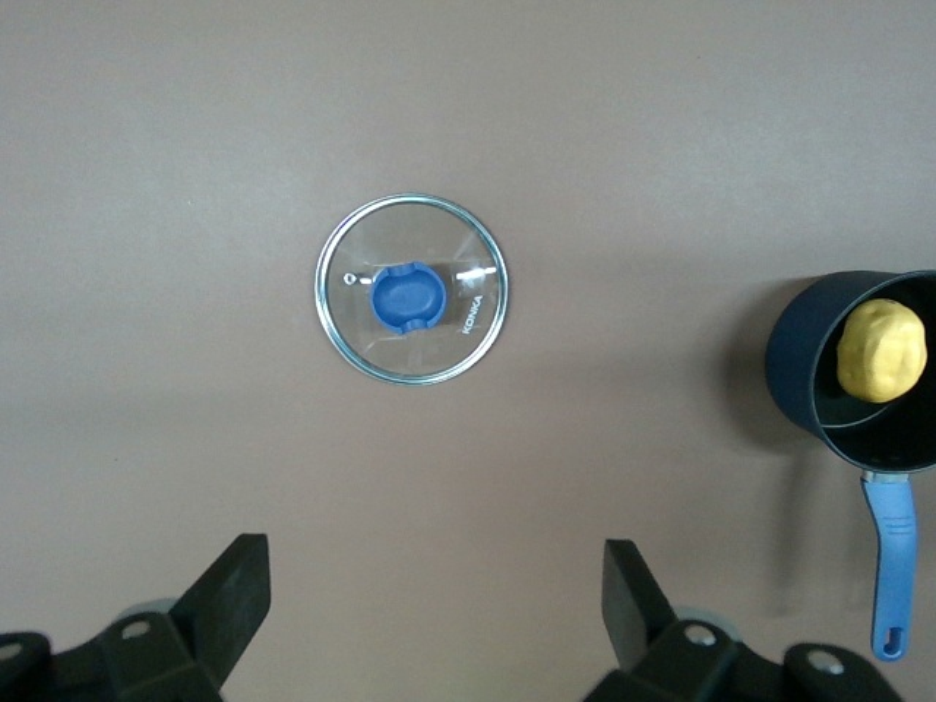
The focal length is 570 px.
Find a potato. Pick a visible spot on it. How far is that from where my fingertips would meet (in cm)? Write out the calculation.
Where the fingertips would meet: at (437, 571), depth ≈ 16.4 cm
Potato: at (882, 350), depth ≈ 48.1 cm
Forward = object depth - fingertip depth = 48.1 - 16.4 = 31.7 cm
Right of the fingertips ≈ 36.1 cm
Down from the fingertips ≈ -6.8 cm
Distance = sqrt(forward^2 + right^2 + down^2) = sqrt(31.7^2 + 36.1^2 + (-6.8)^2) = 48.5 cm
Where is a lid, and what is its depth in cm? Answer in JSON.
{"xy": [411, 288], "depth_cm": 46.1}
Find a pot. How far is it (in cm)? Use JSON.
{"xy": [800, 367], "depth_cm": 48.1}
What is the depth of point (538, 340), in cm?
53.2
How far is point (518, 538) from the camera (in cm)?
57.6
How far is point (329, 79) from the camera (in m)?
0.48
